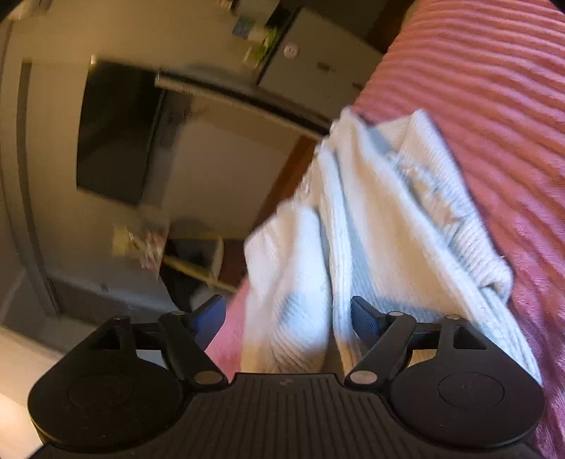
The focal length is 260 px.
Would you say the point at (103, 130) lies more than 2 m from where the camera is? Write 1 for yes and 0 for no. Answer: 0
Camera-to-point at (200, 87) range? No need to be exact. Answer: I'd estimate 1.03 m.
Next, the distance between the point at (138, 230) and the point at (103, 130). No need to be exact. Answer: That's roughly 0.85 m.
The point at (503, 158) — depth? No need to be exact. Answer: I'd say 0.10 m.
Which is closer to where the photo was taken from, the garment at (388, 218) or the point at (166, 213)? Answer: It looks like the garment at (388, 218) is nearer.
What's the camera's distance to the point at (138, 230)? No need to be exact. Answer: 1.83 m or so.
